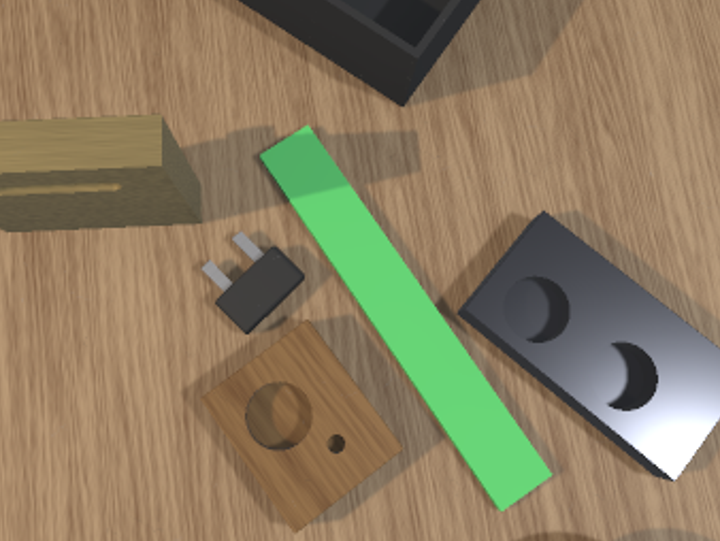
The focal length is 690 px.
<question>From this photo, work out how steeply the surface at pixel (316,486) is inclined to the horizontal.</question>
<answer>About 0°.</answer>
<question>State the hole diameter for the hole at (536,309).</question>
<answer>About 3.3 cm.</answer>
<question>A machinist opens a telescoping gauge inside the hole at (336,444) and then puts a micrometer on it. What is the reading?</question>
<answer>About 0.9 cm.</answer>
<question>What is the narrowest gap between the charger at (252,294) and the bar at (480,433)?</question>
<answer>About 1.6 cm.</answer>
